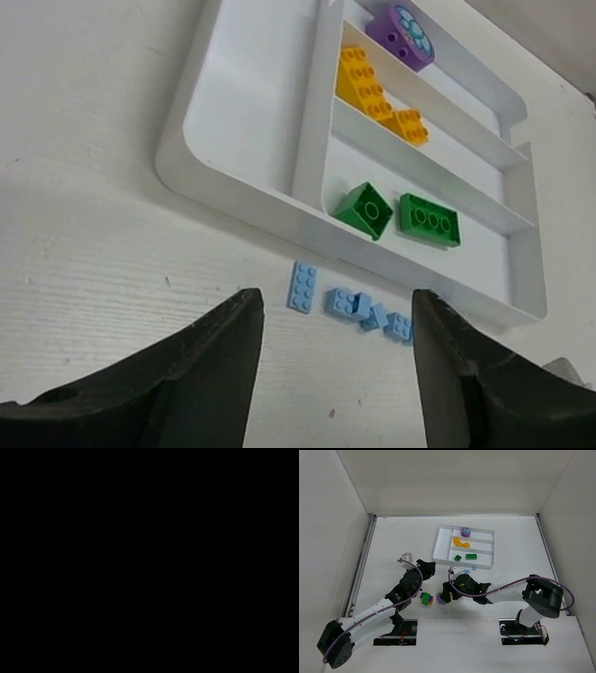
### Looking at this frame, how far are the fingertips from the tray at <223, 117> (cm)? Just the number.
23.0

